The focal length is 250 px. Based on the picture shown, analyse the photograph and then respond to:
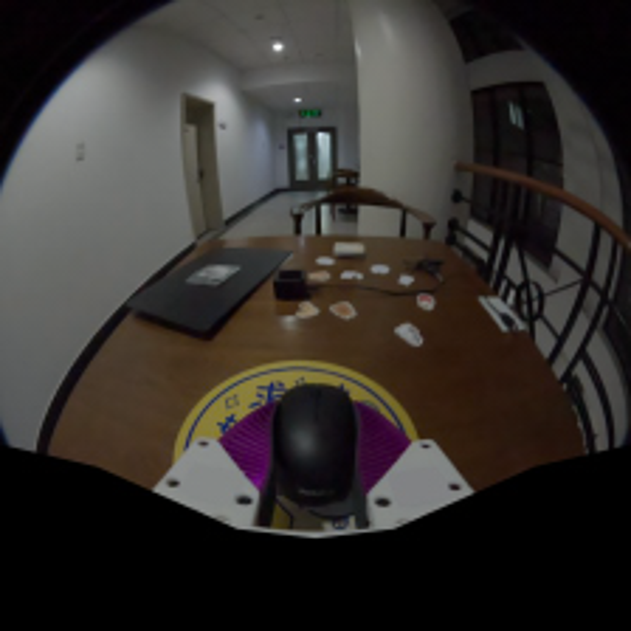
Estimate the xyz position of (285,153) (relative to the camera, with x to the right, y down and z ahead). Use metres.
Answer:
(-0.787, -4.218, 5.423)

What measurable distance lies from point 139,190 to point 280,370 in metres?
2.16

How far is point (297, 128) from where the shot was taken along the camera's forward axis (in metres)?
4.97

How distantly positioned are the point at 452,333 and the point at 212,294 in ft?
1.23

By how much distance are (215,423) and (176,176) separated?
266.0cm

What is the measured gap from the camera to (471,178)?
1.23 metres

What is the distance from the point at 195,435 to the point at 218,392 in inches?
2.20

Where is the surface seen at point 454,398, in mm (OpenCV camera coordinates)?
(149, 90, 223)

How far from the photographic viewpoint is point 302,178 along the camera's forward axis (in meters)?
5.84

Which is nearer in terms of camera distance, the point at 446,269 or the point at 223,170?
the point at 446,269

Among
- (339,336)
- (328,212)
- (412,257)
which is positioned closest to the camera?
(339,336)

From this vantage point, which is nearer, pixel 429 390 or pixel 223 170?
pixel 429 390

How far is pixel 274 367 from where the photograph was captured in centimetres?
27.0

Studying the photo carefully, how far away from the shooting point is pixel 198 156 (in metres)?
2.63

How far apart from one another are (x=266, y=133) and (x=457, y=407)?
623.0 centimetres

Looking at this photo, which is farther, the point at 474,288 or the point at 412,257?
the point at 412,257

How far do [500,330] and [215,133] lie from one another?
12.126 feet

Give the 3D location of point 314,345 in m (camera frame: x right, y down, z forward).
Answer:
(-0.002, 0.037, 0.301)

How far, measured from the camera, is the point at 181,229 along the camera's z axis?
223.5cm

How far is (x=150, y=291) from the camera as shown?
0.40 metres

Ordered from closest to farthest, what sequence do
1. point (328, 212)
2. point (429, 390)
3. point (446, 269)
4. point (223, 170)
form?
point (429, 390) < point (446, 269) < point (223, 170) < point (328, 212)

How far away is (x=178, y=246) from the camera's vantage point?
7.321 feet

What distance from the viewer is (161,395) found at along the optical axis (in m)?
0.23
